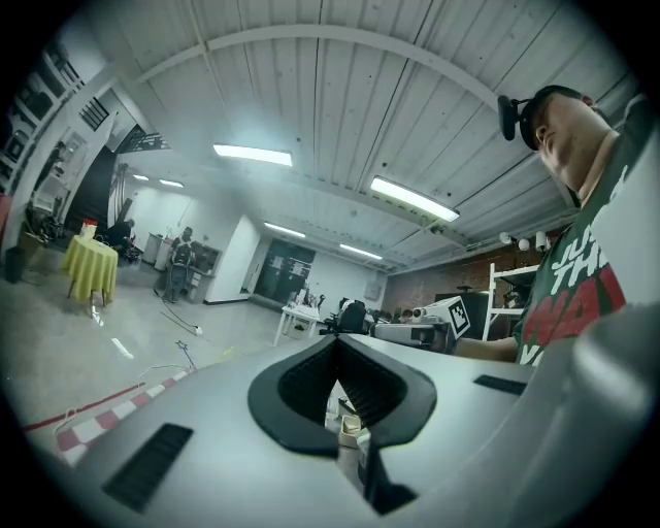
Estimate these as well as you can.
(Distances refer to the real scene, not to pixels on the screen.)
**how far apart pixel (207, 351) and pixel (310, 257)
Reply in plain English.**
distance from pixel (207, 351) to pixel (310, 257) is roughly 13.0 ft

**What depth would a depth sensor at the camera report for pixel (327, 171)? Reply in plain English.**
Measured from the camera, pixel (327, 171) is 7.3 ft away.

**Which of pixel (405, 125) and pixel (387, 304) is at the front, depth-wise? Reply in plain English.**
Looking at pixel (405, 125) and pixel (387, 304), what sits nearer the lens is pixel (405, 125).

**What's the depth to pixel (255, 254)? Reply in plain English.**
Seen from the camera, pixel (255, 254) lies at a depth of 16.5 ft.

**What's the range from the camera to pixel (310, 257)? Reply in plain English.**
Relative to the camera, pixel (310, 257) sits at a depth of 16.9 ft.

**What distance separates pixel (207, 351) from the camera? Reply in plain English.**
From where the picture was taken, pixel (207, 351) is about 5.0 ft away.

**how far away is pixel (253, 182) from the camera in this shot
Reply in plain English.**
Pixel (253, 182) lies at roughly 9.8 ft from the camera.

